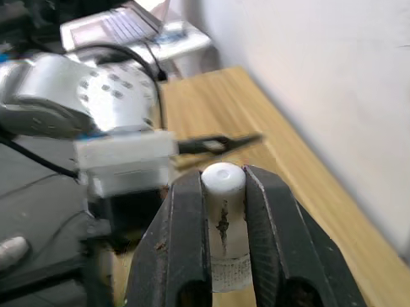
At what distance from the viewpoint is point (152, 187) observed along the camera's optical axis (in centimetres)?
20.1

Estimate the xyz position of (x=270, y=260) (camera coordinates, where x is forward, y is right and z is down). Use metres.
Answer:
(0.067, 0.013, 0.022)

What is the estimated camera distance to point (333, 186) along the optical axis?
0.416 meters

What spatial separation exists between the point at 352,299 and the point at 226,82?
0.604 meters

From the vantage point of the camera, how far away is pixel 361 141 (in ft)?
1.246

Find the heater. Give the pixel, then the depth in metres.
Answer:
[223,225], 0.097 metres

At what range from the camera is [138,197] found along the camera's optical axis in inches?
7.84

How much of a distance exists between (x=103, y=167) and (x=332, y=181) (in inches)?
12.68

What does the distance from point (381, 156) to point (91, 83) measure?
0.981 feet

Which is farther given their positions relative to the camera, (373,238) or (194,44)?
(194,44)

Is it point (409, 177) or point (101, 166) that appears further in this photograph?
point (409, 177)

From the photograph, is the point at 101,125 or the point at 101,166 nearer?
the point at 101,166

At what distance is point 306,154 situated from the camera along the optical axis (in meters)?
0.465

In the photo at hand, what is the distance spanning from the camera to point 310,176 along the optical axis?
432 mm

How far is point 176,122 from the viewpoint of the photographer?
0.552 meters

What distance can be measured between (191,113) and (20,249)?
85.5 centimetres

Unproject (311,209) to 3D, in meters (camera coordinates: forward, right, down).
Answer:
(0.393, 0.126, 0.066)

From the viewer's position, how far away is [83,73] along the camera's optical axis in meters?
0.273
